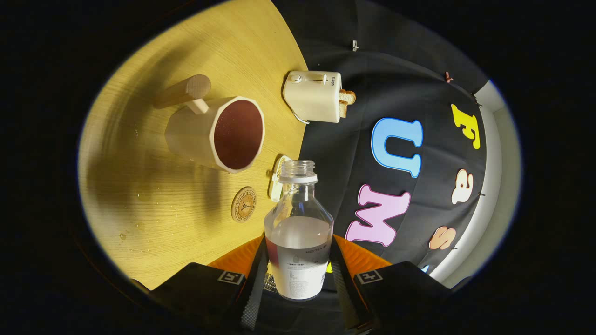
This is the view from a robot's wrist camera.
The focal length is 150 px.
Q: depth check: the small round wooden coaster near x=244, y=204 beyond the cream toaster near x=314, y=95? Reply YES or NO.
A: NO
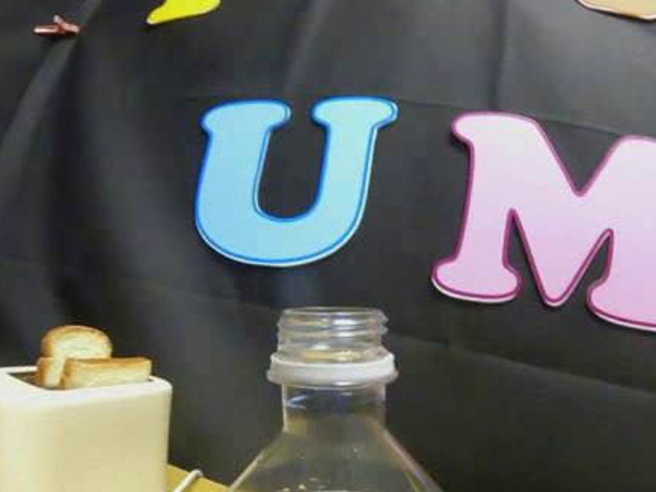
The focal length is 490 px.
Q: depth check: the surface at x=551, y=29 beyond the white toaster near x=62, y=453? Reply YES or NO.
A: YES
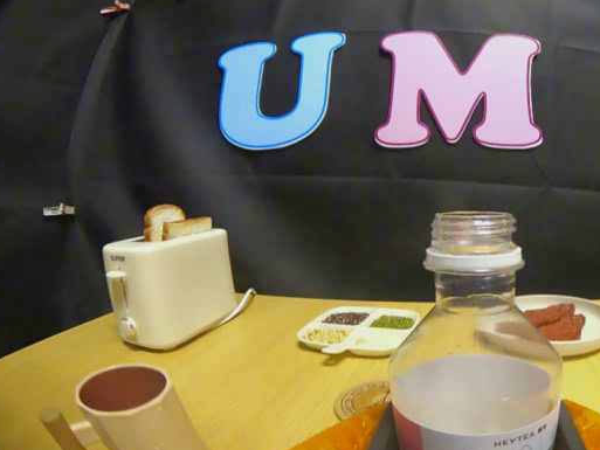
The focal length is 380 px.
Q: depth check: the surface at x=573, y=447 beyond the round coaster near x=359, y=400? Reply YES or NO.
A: NO
